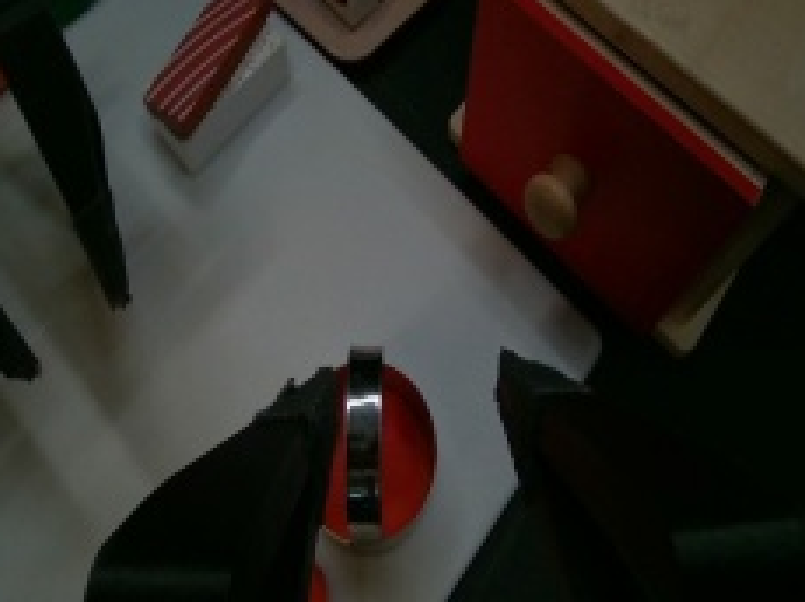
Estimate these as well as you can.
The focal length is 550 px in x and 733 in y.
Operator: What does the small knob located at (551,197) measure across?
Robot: 2.2 centimetres
